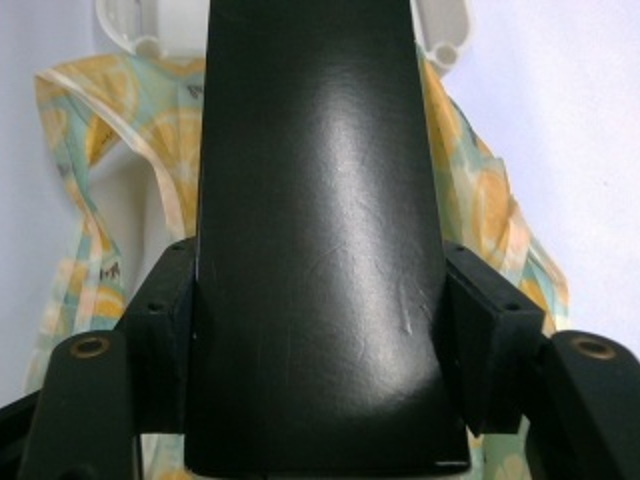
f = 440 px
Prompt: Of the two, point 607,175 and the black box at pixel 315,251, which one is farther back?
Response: Farther: point 607,175

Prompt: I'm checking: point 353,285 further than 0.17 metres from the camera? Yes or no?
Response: no

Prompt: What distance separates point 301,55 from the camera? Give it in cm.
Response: About 10.2 centimetres.

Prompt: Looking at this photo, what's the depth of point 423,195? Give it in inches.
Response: It's roughly 3.7 inches from the lens.

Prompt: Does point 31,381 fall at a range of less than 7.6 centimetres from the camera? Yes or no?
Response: no

